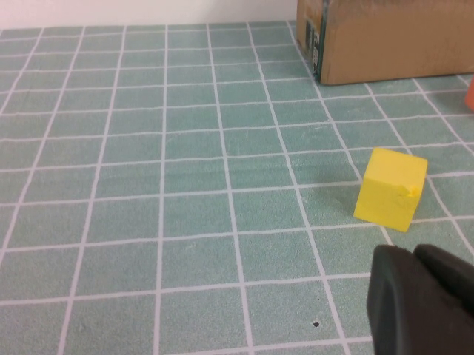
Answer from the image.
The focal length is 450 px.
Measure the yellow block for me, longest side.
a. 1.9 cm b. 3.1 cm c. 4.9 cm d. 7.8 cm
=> c
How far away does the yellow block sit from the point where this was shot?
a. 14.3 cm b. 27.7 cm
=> b
